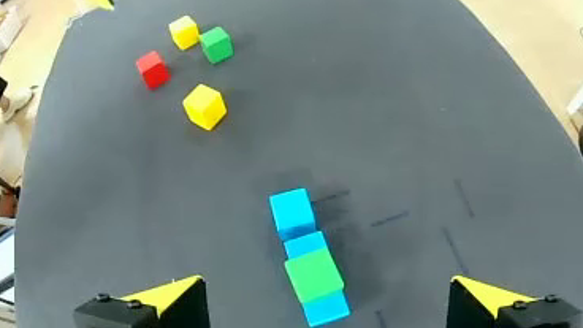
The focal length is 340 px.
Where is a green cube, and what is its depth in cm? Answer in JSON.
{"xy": [316, 273], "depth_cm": 20.5}
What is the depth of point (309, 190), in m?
0.300
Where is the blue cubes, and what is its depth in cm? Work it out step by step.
Pixel: (293, 211)
Endpoints: (286, 192), (299, 234)
Apparent size = sqrt((299 - 286)**2 + (234 - 192)**2) = 44 px
Real size ~ 3.5 cm
Distance = focal length * real size / apparent size = 340 * 3.5 / 44 = 27.0 cm
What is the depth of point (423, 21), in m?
0.434
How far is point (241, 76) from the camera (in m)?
0.369
